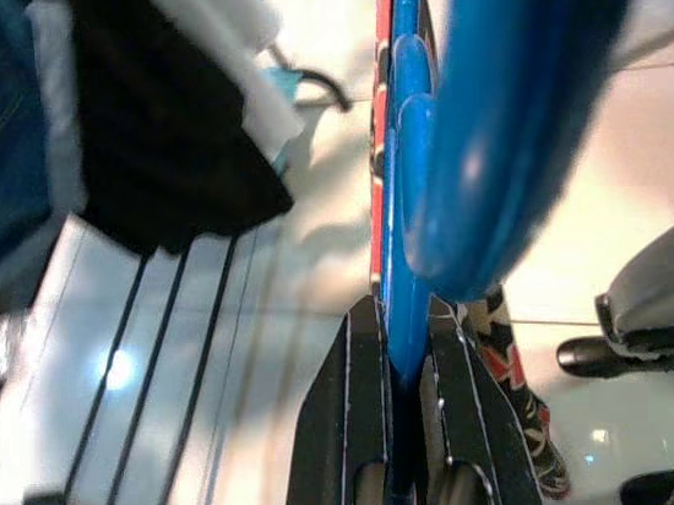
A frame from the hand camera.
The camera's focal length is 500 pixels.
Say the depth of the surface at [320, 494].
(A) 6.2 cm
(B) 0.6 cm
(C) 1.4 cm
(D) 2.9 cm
A

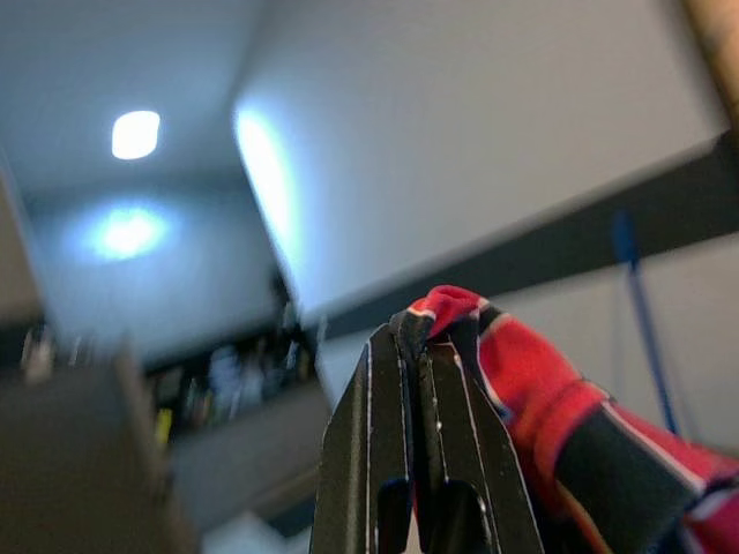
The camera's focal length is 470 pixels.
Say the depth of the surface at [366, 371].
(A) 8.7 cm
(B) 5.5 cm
A

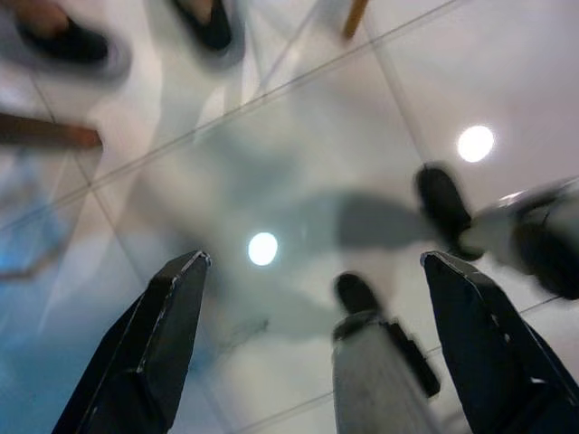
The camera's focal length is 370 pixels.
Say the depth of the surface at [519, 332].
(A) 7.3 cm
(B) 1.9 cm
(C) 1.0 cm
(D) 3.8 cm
A

